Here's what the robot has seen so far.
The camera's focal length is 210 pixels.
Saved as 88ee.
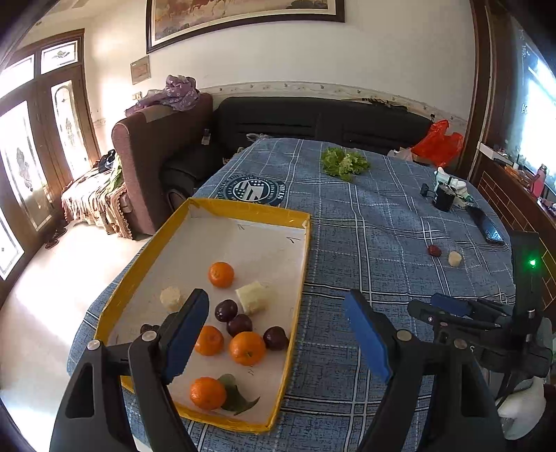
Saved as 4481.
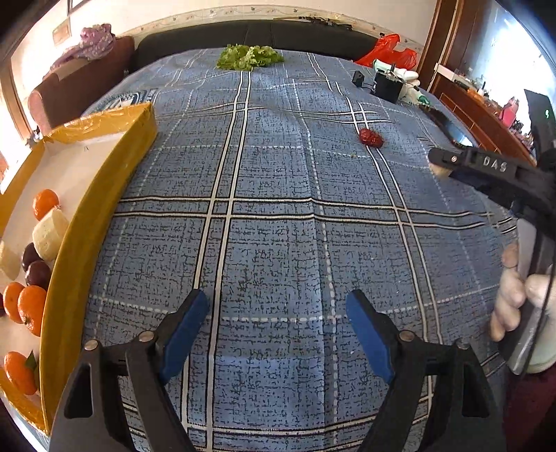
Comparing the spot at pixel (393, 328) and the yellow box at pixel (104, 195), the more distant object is the yellow box at pixel (104, 195).
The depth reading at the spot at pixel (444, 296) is 126 mm.
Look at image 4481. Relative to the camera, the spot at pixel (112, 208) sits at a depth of 135 mm.
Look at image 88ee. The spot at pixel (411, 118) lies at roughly 1196 mm from the camera.
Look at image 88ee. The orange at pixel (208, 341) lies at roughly 196 mm from the camera.
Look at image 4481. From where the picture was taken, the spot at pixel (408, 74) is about 276 mm away.
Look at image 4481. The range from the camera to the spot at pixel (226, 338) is 106 mm.
